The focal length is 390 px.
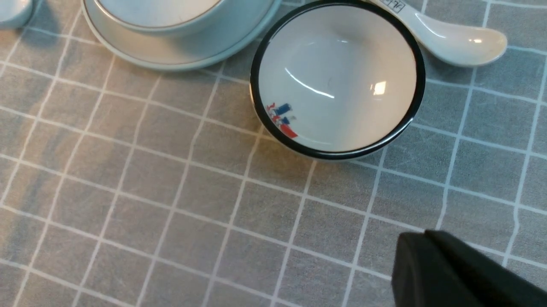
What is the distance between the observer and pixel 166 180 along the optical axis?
307mm

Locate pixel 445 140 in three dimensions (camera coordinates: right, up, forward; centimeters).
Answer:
(12.3, 1.5, 29.2)

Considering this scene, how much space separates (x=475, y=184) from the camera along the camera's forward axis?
0.929 ft

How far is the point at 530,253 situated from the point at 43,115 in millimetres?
394

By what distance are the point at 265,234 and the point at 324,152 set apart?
86 mm

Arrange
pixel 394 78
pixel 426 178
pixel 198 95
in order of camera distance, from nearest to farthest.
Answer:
pixel 394 78 → pixel 426 178 → pixel 198 95

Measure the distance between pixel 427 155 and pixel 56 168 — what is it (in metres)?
0.30

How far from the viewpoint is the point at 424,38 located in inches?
11.83

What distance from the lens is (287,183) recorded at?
0.30m

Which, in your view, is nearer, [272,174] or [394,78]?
[394,78]

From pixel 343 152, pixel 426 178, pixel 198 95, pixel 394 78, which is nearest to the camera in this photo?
pixel 343 152

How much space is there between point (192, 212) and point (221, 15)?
15.1 centimetres

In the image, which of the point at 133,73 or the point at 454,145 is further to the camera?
the point at 133,73

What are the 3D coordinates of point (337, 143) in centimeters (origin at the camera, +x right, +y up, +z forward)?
(3.8, 1.1, 25.6)

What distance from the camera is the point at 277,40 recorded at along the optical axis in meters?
0.27

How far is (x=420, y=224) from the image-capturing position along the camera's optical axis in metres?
0.28

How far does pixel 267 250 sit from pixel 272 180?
0.172ft

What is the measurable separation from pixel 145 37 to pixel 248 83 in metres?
0.09

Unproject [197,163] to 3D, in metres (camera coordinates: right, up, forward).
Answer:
(-0.066, -0.003, 0.307)

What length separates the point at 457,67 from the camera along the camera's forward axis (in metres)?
0.30

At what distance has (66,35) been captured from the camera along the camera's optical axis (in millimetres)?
345

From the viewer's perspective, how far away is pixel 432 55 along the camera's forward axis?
0.31 metres

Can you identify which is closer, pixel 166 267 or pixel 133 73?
pixel 166 267
